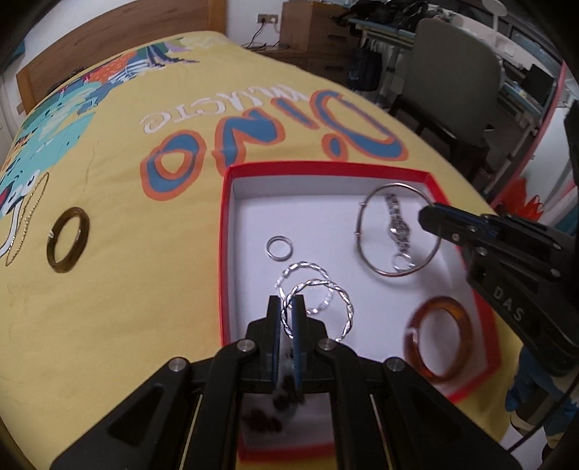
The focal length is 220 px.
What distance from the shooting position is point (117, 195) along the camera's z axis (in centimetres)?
18.3

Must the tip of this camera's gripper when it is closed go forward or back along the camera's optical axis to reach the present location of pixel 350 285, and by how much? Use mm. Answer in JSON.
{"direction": "forward", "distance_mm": 32}

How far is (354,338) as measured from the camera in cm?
14.2

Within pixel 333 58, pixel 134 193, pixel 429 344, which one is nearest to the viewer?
pixel 429 344

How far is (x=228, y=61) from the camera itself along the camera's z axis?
0.526 meters

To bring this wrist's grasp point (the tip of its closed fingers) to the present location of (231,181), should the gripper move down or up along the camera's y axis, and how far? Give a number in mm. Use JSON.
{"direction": "up", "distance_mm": 85}

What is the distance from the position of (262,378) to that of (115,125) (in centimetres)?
45.1

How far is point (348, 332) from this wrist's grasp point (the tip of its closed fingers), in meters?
0.051

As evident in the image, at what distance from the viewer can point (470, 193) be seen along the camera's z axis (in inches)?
9.90

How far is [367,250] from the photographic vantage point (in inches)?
7.03

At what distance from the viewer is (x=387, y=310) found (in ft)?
0.507

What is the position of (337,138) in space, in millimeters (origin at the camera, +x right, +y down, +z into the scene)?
(62, -130, 247)

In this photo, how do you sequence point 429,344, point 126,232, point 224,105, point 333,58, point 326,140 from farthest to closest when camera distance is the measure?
point 333,58 > point 224,105 > point 326,140 > point 126,232 > point 429,344

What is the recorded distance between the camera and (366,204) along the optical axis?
0.188 metres

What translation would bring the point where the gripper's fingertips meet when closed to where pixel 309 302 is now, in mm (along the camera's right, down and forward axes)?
(17, 7, 23)

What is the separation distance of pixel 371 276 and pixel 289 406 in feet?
0.375

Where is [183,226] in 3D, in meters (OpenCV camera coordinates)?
(-0.087, -0.014, 0.174)

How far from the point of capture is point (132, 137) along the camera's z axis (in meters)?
0.242

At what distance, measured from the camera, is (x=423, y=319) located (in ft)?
0.492

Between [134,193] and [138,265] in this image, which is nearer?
[138,265]

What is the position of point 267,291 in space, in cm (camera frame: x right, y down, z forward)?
(-1.3, 3.4, 15.5)

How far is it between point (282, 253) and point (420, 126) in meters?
1.381

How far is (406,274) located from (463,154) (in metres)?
0.820

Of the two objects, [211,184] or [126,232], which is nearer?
[126,232]

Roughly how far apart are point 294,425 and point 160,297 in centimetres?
12.9

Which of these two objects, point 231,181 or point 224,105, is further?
point 224,105

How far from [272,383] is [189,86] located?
0.538 metres
